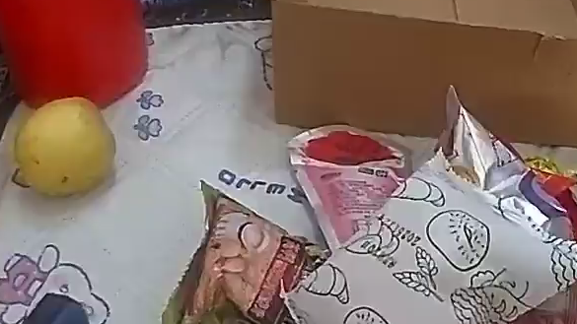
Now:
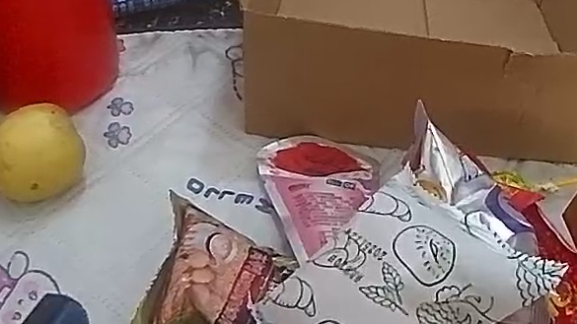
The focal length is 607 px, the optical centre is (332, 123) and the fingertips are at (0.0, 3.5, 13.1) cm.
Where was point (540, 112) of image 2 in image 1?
[571, 97]
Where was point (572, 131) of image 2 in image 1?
out of view
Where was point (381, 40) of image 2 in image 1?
[410, 27]
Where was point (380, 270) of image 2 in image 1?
[414, 256]
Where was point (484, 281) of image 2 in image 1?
[519, 265]
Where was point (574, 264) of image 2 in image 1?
out of view
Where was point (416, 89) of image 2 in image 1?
[447, 75]
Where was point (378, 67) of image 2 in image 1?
[407, 54]
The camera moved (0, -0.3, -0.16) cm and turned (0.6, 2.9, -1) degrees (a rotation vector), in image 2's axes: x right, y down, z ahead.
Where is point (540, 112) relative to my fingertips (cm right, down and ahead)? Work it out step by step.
Match in image 1: (571, 97)
Lens distortion: too large to triangulate
Estimated depth ≈ 34.1 cm
Right of the camera ≈ 12.1 cm
Down from the camera ≈ -0.7 cm
Offset = (right, down, depth) - fingertips = (12.1, -0.7, 34.1) - (0.0, 3.5, 13.1) = (12.1, -4.2, 21.0) cm
If I closed now, would that point be between the fingertips? no
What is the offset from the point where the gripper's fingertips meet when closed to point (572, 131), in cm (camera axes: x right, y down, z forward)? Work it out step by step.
Match in image 1: out of view, so can't triangulate
Estimated depth ≈ 35.1 cm
Right of the camera ≈ 14.7 cm
Down from the camera ≈ 0.5 cm
Offset = (right, down, depth) - fingertips = (14.7, 0.5, 35.1) - (0.0, 3.5, 13.1) = (14.7, -3.0, 22.0) cm
If I closed now, would that point be between the fingertips? no
